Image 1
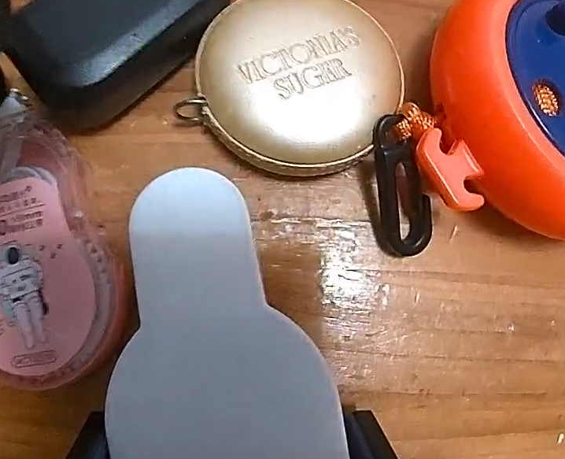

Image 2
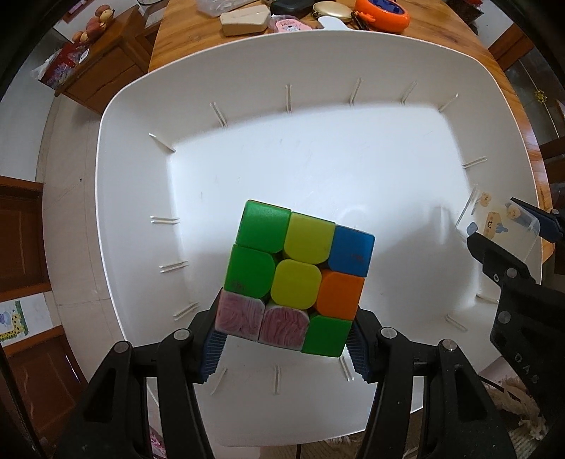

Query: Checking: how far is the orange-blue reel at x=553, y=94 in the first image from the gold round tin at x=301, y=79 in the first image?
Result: roughly 62 mm
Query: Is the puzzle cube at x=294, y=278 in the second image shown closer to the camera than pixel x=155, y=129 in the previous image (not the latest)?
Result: yes
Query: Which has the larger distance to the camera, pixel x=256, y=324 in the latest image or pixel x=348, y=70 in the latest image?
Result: pixel x=348, y=70 in the latest image
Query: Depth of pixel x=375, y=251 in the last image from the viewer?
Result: roughly 167 mm
